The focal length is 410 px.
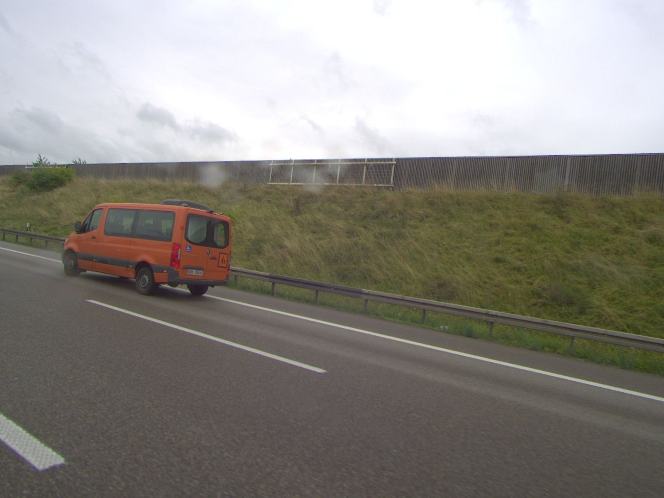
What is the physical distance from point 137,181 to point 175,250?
33213 mm

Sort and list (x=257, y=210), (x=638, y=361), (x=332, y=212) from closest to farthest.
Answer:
(x=638, y=361) → (x=332, y=212) → (x=257, y=210)

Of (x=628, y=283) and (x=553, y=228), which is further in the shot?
(x=553, y=228)

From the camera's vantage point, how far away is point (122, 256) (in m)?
11.2

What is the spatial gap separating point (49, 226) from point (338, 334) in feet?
115

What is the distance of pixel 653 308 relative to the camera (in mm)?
13109

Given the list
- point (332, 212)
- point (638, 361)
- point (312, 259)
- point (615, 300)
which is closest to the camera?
point (638, 361)

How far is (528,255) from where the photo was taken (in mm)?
17219

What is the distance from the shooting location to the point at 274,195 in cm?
2912

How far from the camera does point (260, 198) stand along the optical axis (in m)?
29.4

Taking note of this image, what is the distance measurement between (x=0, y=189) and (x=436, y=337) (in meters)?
58.5

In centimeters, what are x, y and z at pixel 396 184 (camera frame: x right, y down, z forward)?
(421, -404, 2671)

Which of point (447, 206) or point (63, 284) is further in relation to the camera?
point (447, 206)

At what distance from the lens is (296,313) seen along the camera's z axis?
11087 mm

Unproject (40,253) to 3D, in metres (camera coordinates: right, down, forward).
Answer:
(-14.59, 0.22, 20.45)

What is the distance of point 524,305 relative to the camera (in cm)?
1470

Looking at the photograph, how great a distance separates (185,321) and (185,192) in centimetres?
2818

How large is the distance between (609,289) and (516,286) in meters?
2.98

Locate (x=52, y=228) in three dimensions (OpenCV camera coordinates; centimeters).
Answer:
(-2251, -155, 3305)

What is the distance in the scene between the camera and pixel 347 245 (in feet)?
67.5

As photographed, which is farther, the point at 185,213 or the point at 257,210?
the point at 257,210

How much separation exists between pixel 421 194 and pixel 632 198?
1018 centimetres

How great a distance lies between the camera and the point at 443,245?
1924 centimetres
